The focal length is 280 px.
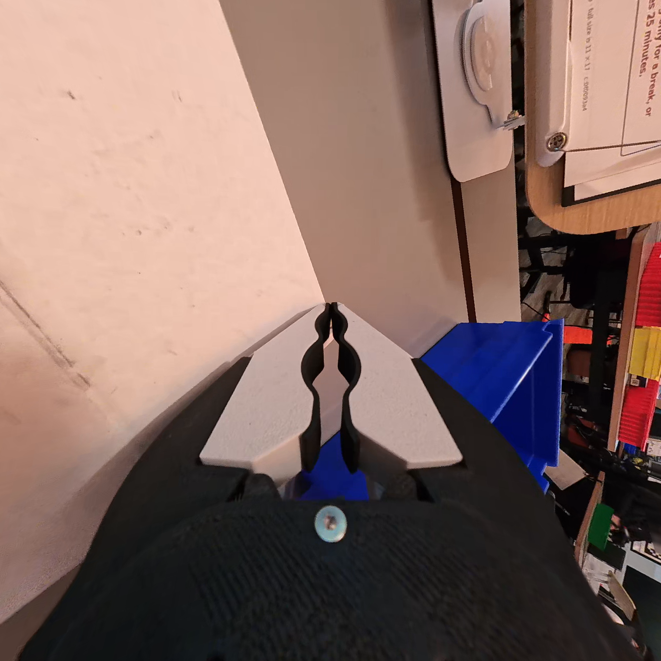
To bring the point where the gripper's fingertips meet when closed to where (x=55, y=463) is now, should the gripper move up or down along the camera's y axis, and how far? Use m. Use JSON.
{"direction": "down", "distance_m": 0.050}

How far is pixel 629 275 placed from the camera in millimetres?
1149

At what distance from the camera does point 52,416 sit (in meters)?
0.072

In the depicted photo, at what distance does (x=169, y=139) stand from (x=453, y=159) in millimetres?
300

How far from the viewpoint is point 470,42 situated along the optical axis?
27.8 cm

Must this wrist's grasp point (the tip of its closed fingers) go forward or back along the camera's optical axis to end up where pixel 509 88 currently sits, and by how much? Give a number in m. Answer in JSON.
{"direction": "forward", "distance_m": 0.193}

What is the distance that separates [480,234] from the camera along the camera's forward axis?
1.183ft

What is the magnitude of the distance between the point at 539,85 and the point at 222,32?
0.213 metres

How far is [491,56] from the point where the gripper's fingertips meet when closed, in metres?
0.364

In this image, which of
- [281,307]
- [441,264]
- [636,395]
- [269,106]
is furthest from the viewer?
[636,395]

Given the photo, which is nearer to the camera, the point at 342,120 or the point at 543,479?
the point at 342,120

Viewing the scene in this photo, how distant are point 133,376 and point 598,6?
12.60 inches

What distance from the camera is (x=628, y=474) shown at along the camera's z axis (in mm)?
2546

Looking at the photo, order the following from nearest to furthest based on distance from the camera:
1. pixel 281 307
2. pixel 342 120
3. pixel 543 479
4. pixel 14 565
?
pixel 14 565 < pixel 281 307 < pixel 342 120 < pixel 543 479

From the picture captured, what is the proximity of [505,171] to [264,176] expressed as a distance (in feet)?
1.337

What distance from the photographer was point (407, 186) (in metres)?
0.261

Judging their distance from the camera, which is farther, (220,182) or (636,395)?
(636,395)

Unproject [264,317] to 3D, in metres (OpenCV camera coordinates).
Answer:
(-0.029, -0.006, 0.122)

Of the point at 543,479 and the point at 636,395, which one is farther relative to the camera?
the point at 636,395

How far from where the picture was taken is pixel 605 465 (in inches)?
103.65

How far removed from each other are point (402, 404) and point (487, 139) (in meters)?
0.396

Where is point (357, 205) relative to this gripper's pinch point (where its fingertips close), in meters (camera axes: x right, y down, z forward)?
(0.022, -0.087, 0.073)

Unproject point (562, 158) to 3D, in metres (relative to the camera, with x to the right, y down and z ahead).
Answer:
(0.178, -0.132, 0.213)

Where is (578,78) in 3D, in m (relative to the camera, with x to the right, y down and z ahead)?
(0.166, -0.169, 0.186)

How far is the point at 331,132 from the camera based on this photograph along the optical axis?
0.201 meters

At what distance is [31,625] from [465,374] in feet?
1.018

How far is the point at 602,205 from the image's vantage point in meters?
0.218
